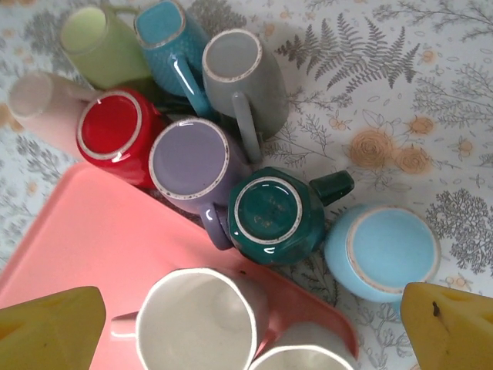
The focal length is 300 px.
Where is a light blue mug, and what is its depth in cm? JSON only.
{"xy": [382, 248], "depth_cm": 19.5}
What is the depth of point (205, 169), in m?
0.252
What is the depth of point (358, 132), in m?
0.319
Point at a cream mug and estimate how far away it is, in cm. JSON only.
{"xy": [47, 102], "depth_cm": 28.3}
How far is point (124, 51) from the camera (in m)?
0.307
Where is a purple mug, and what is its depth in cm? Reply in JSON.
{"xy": [197, 162], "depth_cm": 25.6}
